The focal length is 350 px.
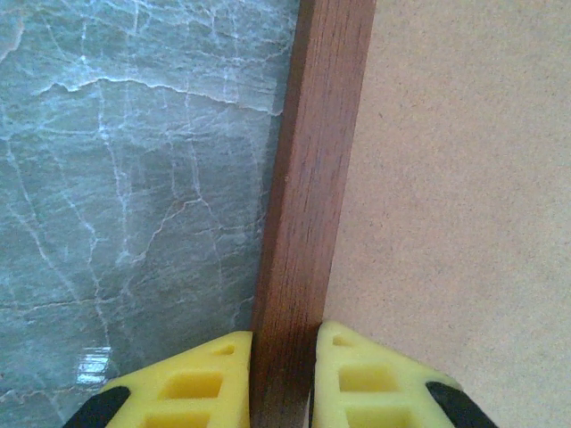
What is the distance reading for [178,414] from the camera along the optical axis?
0.059m

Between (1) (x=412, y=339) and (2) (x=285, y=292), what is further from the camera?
(1) (x=412, y=339)

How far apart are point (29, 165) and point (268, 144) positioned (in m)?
0.058

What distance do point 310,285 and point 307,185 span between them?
2.4cm

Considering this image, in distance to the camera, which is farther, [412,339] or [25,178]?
[412,339]

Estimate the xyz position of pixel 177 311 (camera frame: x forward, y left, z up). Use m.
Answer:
(0.094, 0.028, -0.026)

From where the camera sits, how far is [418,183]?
104mm

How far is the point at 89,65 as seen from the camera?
0.082m

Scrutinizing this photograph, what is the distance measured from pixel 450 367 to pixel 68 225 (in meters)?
0.122

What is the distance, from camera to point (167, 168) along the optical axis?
89mm

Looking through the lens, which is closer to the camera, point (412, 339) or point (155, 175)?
point (155, 175)

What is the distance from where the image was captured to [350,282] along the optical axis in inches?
4.02

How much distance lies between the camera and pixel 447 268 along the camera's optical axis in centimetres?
11.0

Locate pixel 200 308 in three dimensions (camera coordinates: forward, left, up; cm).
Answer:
(9.5, 2.2, -2.5)

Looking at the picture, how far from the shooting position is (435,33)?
101mm

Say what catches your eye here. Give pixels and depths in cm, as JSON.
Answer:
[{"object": "table", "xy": [134, 178], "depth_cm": 8.8}, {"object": "backing board", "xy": [465, 178], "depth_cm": 10.8}]

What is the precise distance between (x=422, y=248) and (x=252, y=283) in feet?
0.173

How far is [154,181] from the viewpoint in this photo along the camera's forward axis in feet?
0.291
